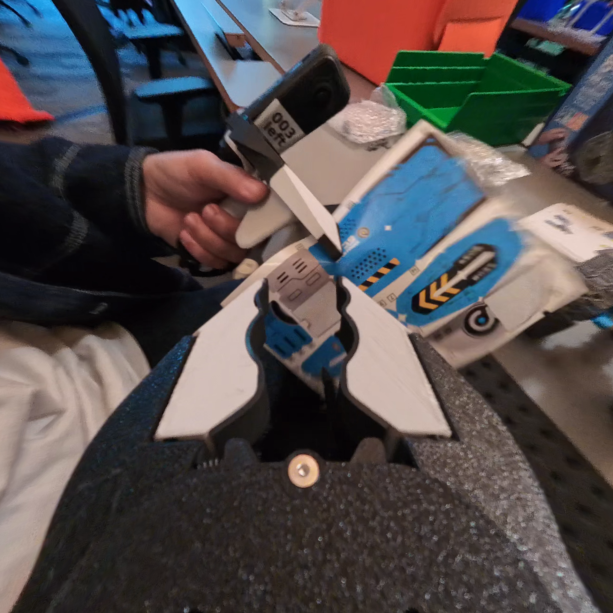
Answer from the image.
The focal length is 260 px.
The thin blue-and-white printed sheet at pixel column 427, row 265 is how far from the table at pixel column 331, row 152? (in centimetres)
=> The thin blue-and-white printed sheet at pixel column 427, row 265 lies at a distance from the table at pixel column 331, row 152 of about 41.4 centimeters.
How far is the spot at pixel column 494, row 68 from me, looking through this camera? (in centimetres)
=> Seen from the camera, the spot at pixel column 494, row 68 lies at a depth of 59.9 centimeters.
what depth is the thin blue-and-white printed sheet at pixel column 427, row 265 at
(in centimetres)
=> The camera is separated from the thin blue-and-white printed sheet at pixel column 427, row 265 by 14.2 centimeters.
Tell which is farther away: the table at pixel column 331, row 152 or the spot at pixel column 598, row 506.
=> Depth comparison of the table at pixel column 331, row 152 and the spot at pixel column 598, row 506: the farther is the table at pixel column 331, row 152.
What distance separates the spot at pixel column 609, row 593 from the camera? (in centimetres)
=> The estimated depth of the spot at pixel column 609, row 593 from the camera is 15.4 centimeters.
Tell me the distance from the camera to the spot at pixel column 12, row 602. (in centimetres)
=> The camera's distance to the spot at pixel column 12, row 602 comes out to 13.6 centimeters.
